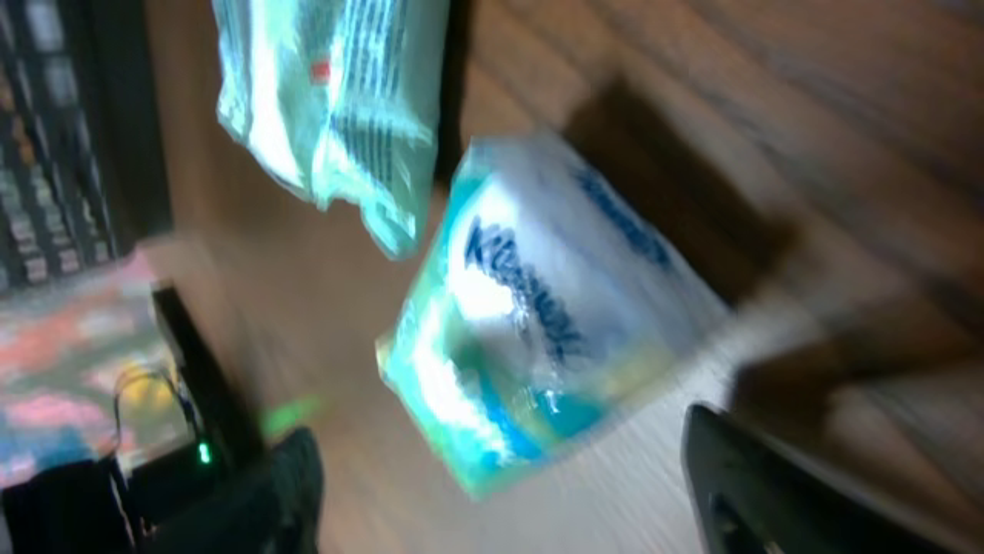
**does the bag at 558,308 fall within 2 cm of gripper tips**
no

